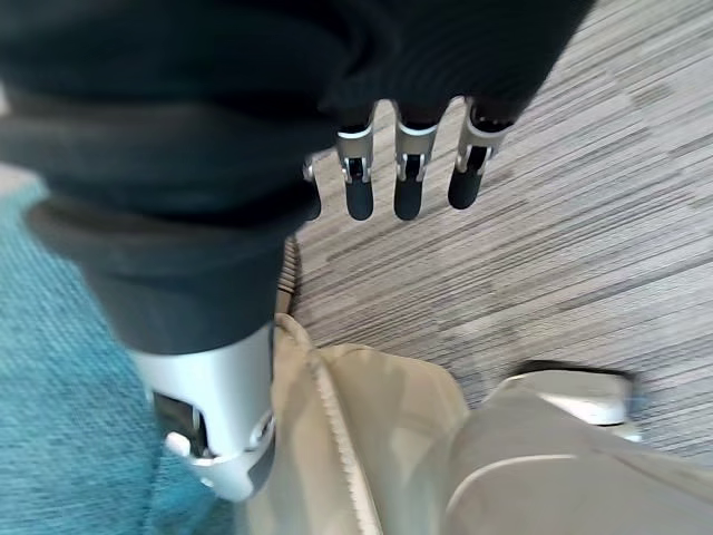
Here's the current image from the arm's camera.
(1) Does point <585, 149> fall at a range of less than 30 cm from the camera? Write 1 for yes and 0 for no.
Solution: 0
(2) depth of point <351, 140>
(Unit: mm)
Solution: 135
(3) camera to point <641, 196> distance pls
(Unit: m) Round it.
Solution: 0.53
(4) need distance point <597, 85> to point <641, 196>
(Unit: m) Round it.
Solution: 0.21
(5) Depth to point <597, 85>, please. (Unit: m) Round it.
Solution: 0.59
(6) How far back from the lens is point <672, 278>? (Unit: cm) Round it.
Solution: 49
